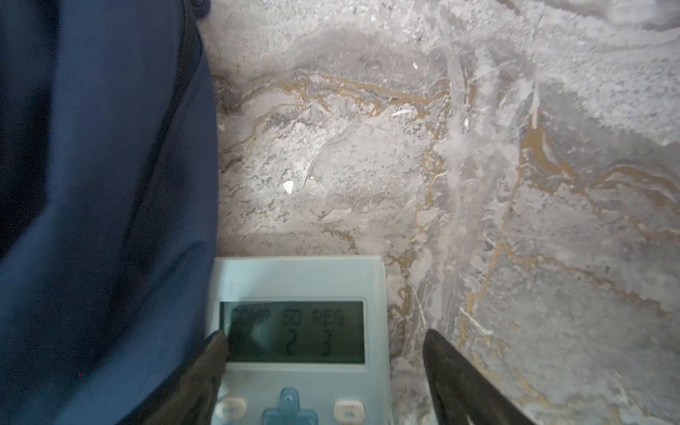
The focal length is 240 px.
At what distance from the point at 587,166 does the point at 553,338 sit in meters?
0.076

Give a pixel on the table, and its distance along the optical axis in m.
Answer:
[516, 185], 0.112 m

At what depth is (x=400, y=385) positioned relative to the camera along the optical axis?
0.105 meters

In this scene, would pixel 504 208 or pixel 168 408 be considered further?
pixel 504 208

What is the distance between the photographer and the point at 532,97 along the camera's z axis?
11.6 centimetres

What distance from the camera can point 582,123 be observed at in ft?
0.372

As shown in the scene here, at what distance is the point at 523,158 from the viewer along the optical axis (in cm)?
11.3

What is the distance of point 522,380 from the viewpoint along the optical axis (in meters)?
0.103

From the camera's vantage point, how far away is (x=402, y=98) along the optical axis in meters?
0.120

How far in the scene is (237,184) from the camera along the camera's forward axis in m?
0.120

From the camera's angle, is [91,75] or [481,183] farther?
[481,183]

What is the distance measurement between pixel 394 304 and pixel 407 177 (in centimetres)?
5.7

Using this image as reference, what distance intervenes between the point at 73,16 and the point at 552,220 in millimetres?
185

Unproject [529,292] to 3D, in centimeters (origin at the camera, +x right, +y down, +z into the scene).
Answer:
(9.3, 3.6, 10.7)

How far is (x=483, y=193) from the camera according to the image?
112mm

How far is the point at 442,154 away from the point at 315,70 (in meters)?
0.076

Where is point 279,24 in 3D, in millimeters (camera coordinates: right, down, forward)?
(-23, -92, 128)

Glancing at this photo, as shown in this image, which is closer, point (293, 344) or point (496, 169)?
point (293, 344)
